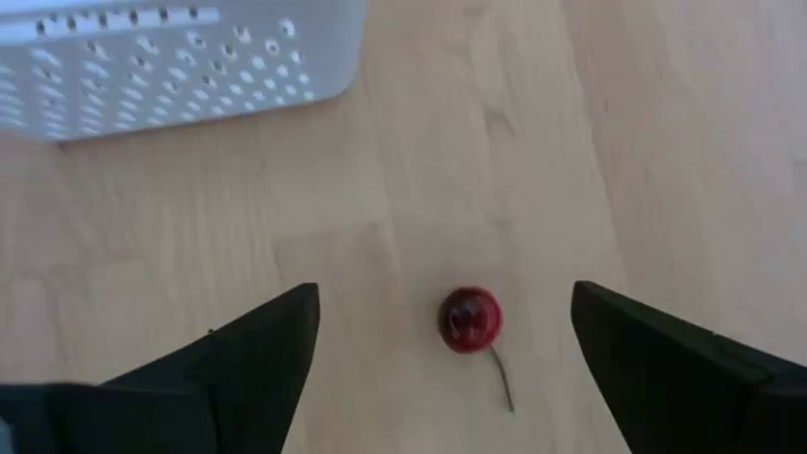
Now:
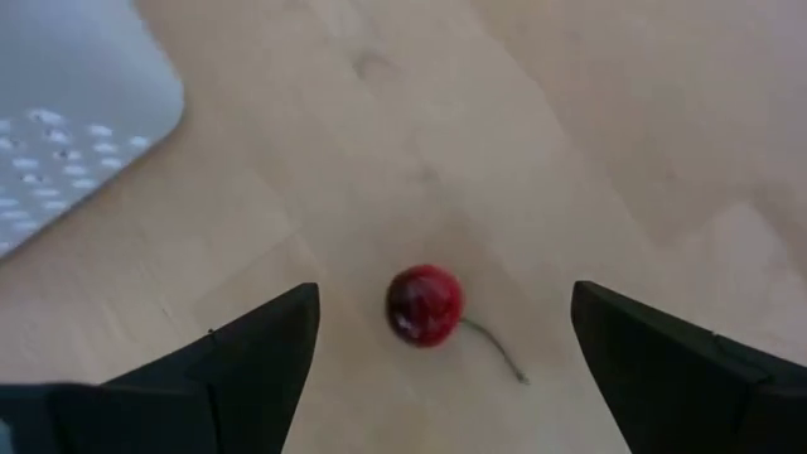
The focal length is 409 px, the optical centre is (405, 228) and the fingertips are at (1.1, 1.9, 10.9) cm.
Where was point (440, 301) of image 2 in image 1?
[485, 320]
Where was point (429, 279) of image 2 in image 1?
[483, 299]
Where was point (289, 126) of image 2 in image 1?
[417, 140]
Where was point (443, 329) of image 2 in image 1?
[476, 343]
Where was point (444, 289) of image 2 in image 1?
[490, 311]
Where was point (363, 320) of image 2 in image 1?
[413, 314]
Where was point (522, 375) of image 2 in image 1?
[513, 407]
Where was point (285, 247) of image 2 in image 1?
[374, 228]
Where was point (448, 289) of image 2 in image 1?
[493, 312]
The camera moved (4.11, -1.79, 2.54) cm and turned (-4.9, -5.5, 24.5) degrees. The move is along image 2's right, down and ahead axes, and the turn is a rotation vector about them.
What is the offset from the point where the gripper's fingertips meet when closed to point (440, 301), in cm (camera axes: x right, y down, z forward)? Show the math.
Match in image 1: (485, 320)
Lens distortion: small
With the camera's turn undone = (485, 320) rotated by (4.9, 5.5, -24.5) degrees = (549, 237)
Disparity in x = 549 - 440 = 109 px
Pixels from centre = 549 - 405 = 144 px
Depth = (focal length * move right - pixels from centre * move ahead) / disparity = (409 * 4.11 - 144 * 2.54) / 109 = (1680.99 - 365.76) / 109 = 1315.23 / 109 = 12.1 cm
Right of the camera = (x - centre x) * depth / focal length = (440 - 405) * 12.1 / 409 = 1.0 cm
Down from the camera = (y - centre y) * depth / focal length = (301 - 228) * 12.1 / 409 = 2.2 cm
Offset = (right, down, depth) - fingertips = (1.0, 2.2, 12.1) - (1.1, 1.9, 10.9) = (-0.1, 0.3, 1.2) cm
If I closed now, would that point be between the fingertips? maybe
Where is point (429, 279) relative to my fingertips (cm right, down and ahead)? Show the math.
Match in image 1: (483, 299)
Lens distortion: small
With the camera's turn undone = (483, 299) rotated by (4.9, 5.5, -24.5) degrees = (538, 218)
Disparity in x = 538 - 429 = 109 px
Pixels from centre = 538 - 405 = 133 px
Depth = (focal length * move right - pixels from centre * move ahead) / disparity = (409 * 4.11 - 133 * 2.54) / 109 = (1680.99 - 337.82) / 109 = 1343.17 / 109 = 12.3 cm
Right of the camera = (x - centre x) * depth / focal length = (429 - 405) * 12.3 / 409 = 0.7 cm
Down from the camera = (y - centre y) * depth / focal length = (279 - 228) * 12.3 / 409 = 1.5 cm
Offset = (right, down, depth) - fingertips = (0.7, 1.5, 12.3) - (1.1, 1.9, 10.9) = (-0.4, -0.4, 1.4) cm
If I closed now, would that point be between the fingertips? maybe
